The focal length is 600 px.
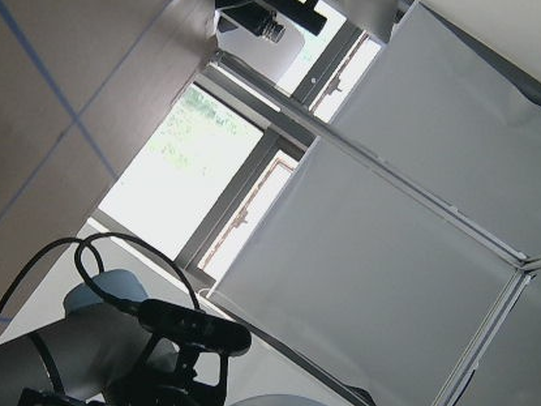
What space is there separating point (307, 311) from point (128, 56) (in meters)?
1.675

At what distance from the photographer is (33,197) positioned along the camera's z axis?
1048 millimetres

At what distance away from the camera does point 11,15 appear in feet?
2.346

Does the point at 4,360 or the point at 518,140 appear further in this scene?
the point at 518,140

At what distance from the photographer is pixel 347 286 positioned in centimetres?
255.3

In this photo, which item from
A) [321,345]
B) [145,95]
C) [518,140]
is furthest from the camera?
[518,140]

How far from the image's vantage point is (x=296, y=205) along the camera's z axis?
8.536ft

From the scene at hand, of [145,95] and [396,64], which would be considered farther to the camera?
[396,64]

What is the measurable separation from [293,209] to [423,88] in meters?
0.838

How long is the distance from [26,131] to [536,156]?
2.466 meters

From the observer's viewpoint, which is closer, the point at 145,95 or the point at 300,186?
the point at 145,95

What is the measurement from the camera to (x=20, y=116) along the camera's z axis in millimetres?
860

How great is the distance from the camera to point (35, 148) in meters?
0.956

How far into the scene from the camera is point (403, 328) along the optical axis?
2534mm

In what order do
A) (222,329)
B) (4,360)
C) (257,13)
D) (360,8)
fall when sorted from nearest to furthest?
(222,329) < (4,360) < (360,8) < (257,13)

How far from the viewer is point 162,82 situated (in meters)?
1.278

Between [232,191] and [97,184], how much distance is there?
4.923 feet

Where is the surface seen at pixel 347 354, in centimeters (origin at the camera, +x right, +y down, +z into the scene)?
(32.0, 63.0, 249.9)

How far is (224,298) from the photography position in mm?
2506

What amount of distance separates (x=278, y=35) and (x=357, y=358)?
4.991ft

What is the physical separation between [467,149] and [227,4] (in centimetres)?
176.9

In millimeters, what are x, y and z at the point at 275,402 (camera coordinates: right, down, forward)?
(2, 59, 176)

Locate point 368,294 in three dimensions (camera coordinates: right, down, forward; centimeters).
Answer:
(41.2, 38.6, 255.2)
